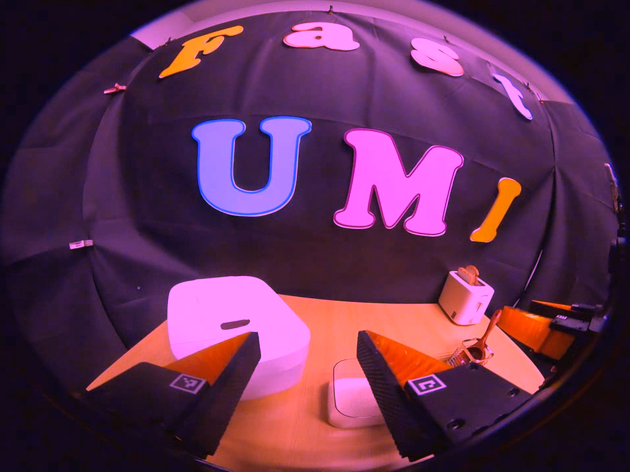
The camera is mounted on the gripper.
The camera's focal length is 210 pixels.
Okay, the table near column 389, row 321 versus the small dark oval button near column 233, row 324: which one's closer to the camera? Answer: the small dark oval button
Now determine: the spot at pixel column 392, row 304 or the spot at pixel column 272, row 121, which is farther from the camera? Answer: the spot at pixel column 392, row 304
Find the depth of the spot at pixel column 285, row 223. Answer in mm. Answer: 584 mm
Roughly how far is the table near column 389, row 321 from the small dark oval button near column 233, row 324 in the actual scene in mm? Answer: 539 mm
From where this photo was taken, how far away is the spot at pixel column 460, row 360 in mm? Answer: 348 mm
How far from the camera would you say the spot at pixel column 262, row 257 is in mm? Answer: 647 mm
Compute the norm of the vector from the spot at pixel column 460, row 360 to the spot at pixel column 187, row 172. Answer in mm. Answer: 957 mm
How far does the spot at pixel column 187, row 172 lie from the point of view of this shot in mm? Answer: 511 mm
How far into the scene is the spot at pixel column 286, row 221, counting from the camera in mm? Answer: 581 mm
